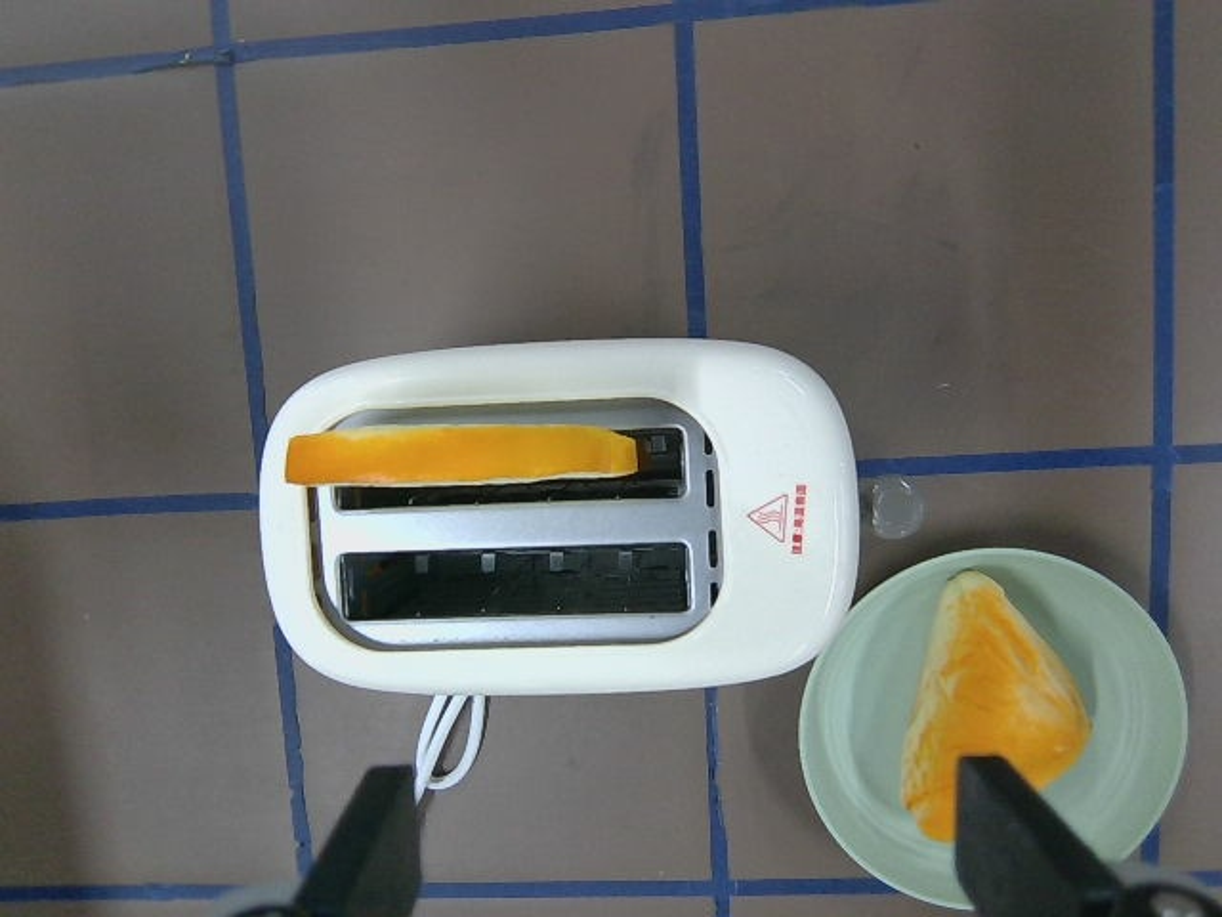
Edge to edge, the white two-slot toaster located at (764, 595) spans 13 cm.
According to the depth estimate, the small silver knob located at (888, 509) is 33 cm from the camera.
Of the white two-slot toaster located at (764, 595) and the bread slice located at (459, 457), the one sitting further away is the white two-slot toaster.
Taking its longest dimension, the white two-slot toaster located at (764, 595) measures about 22 cm.
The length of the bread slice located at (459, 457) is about 10 cm.
